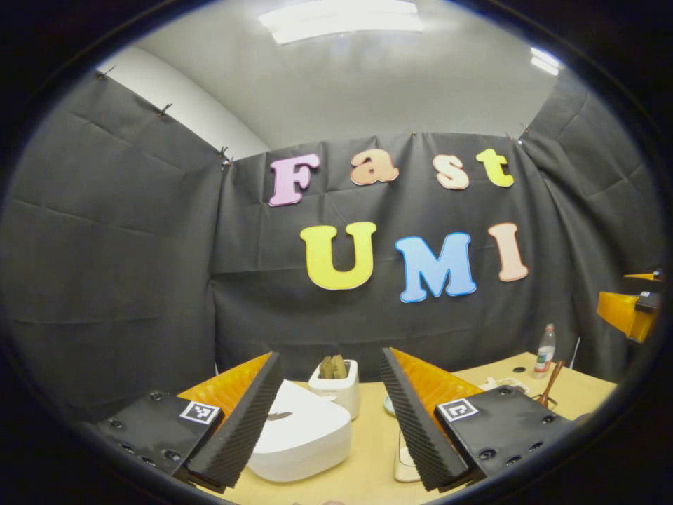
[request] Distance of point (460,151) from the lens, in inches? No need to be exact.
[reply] Approx. 41 inches.
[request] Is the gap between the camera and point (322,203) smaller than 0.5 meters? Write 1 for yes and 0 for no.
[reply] 0
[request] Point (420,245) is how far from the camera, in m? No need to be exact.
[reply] Approx. 0.97 meters.
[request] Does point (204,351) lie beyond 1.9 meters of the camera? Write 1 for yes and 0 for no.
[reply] 0
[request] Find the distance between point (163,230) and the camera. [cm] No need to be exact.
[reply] Approx. 82 centimeters.
